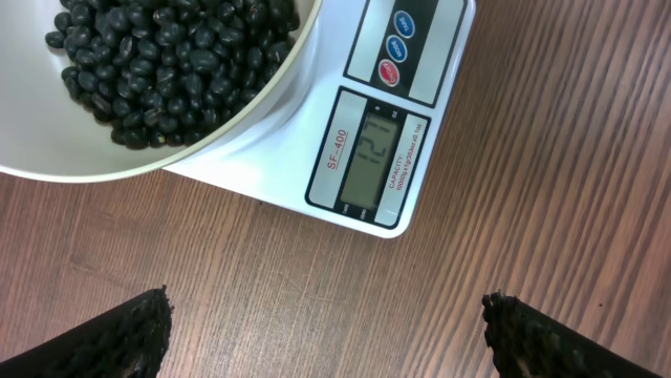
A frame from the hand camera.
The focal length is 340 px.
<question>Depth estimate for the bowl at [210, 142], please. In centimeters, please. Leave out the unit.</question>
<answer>10.8</answer>
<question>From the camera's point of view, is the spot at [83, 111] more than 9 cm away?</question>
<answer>Yep</answer>
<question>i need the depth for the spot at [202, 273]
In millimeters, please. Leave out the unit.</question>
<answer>212</answer>
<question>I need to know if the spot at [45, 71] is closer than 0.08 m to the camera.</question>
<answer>Nope</answer>
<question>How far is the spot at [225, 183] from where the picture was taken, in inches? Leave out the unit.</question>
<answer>7.4</answer>
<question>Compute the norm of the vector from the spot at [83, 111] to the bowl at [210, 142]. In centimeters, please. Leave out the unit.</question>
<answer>10.5</answer>
